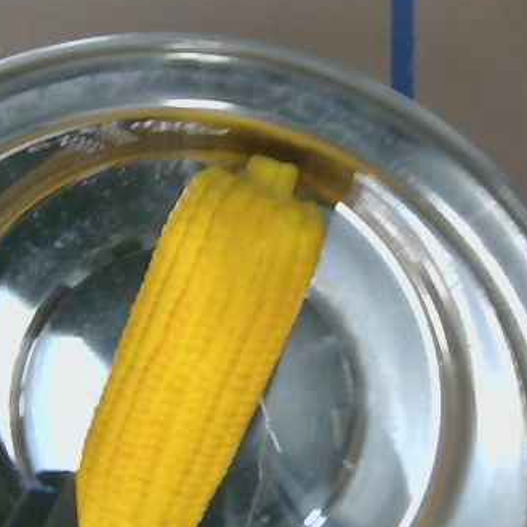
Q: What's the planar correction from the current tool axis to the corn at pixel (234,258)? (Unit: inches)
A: The sideways and vertical offset from the gripper's axis to the corn at pixel (234,258) is 0.6 inches left and 1.5 inches up.
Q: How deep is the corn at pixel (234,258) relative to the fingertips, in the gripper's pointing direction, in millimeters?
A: Still 60 millimeters.
